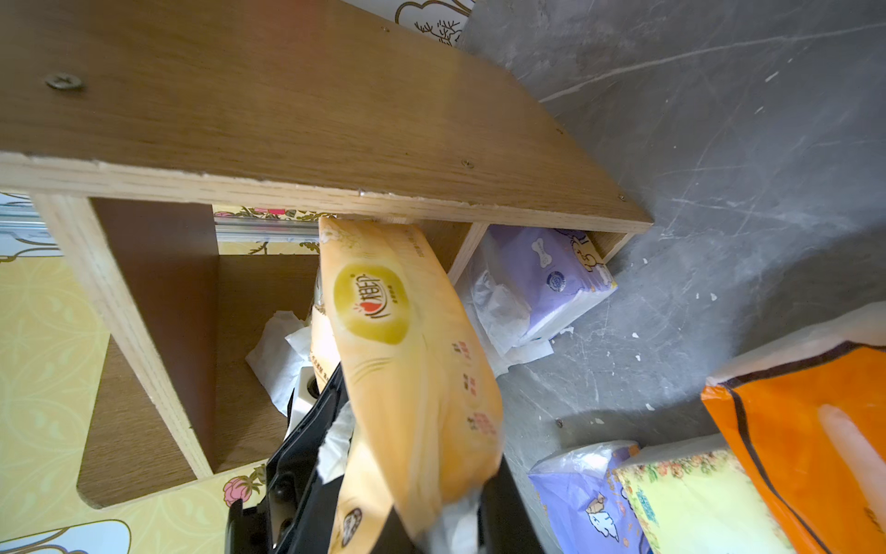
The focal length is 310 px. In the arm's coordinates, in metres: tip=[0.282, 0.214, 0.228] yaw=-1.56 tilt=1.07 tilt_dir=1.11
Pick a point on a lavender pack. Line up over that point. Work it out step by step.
Lavender pack: pixel (551, 273)
Going straight down, the gripper lands at: (732, 351)
Error right in the image ≈ -0.086 m
Error up in the image ≈ 0.047 m
Image right, in the arm's axes = (cos(yaw), sin(yaw)) = (cos(-1.56), sin(-1.56)) = (0.011, -1.000)
Image up, in the arm's axes = (-sin(yaw), cos(yaw)) = (1.000, 0.011)
Move = error right · image right + error up · image up = -0.086 · (0.011, -1.000) + 0.047 · (1.000, 0.011) = (0.046, 0.087) m
New position = tip + move = (0.282, 0.214) + (0.046, 0.087) = (0.328, 0.301) m
Distance to move = √(0.046² + 0.087²) = 0.098 m
Lined up to begin with (within 0.02 m)? 0.098 ≥ 0.02, so no
